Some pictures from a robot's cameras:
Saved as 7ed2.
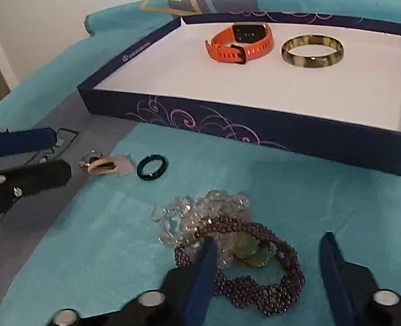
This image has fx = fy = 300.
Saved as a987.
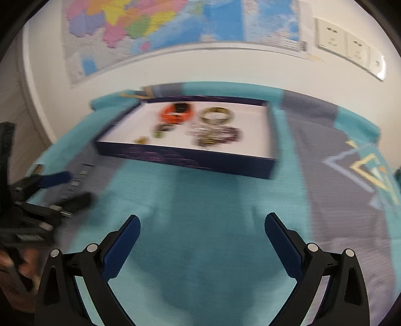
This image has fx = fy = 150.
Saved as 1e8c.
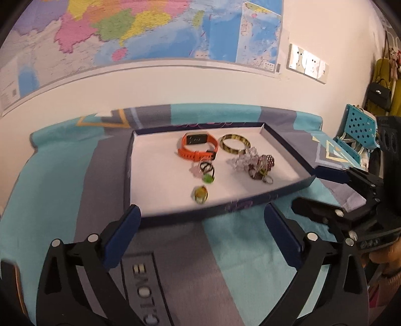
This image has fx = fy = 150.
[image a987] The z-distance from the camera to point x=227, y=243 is 124 millimetres.
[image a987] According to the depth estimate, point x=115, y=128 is 269 millimetres from the camera.
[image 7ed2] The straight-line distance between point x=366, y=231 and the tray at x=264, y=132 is 87 millimetres.
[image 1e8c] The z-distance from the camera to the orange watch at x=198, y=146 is 288 millimetres.
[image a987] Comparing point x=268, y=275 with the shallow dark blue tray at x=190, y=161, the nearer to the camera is point x=268, y=275.
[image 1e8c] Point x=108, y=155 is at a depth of 249 millimetres.
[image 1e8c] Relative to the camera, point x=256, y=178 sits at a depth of 237 millimetres.
